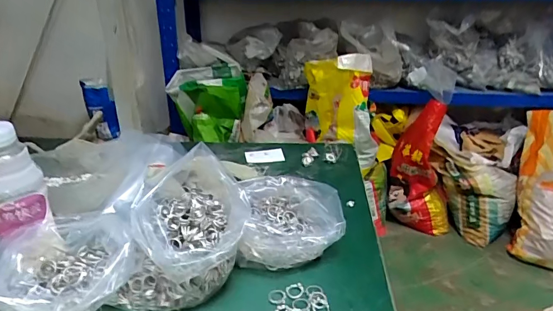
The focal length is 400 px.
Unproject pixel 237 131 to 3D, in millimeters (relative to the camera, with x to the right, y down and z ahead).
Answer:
(-176, -106, 1779)

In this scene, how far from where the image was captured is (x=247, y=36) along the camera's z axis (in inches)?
81.31

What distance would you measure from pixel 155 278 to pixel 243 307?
0.345 ft

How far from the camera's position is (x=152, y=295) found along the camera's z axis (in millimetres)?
444

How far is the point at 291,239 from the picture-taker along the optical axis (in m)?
0.504

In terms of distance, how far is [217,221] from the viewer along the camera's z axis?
0.467m

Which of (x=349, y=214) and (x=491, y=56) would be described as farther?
(x=491, y=56)

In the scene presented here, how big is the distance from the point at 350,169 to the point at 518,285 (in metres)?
1.106

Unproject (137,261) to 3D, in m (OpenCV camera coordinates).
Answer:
(-0.165, 0.125, 0.469)

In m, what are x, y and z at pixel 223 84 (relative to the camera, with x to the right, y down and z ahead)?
(-0.238, -0.317, 1.770)

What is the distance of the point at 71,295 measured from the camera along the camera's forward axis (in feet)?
1.438

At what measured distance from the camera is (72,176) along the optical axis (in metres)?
0.696

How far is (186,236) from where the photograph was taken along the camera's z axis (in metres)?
0.448

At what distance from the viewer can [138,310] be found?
450 millimetres

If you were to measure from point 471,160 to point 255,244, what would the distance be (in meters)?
1.479

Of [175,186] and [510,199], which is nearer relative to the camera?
[175,186]

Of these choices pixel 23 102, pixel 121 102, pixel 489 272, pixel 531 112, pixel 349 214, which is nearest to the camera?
pixel 349 214

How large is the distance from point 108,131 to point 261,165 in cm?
167.2

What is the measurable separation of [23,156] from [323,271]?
15.17 inches

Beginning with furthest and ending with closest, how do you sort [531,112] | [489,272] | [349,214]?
[531,112] > [489,272] > [349,214]

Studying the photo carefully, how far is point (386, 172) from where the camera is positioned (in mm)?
1830

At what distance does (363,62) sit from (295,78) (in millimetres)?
384

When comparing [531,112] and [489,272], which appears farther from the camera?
[531,112]
